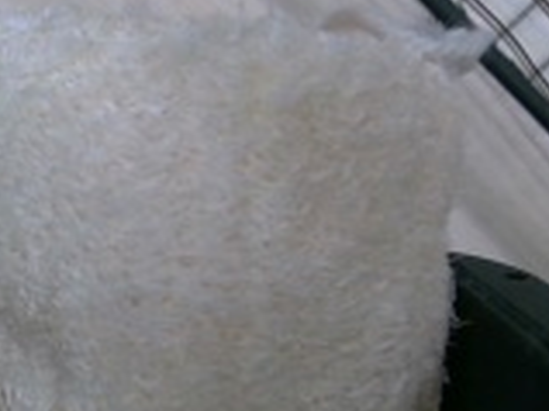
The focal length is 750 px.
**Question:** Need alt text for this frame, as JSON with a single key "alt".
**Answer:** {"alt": "Blurry close-up of an off-white, fuzzy-textured item in front of a pale surface"}

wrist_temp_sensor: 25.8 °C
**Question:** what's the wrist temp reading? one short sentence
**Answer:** The wrist temperature reads 25.8 °C.

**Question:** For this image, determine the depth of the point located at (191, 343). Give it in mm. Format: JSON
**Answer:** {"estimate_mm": 76}

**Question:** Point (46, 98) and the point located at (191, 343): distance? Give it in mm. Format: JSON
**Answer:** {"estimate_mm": 29}

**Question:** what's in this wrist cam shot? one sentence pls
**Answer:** A blurry close-up of a pale, fluffy, textured item filling most of the view, with a dark rounded object at lower right and dark bars and thin lines at top right.

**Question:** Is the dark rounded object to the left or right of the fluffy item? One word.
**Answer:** Right

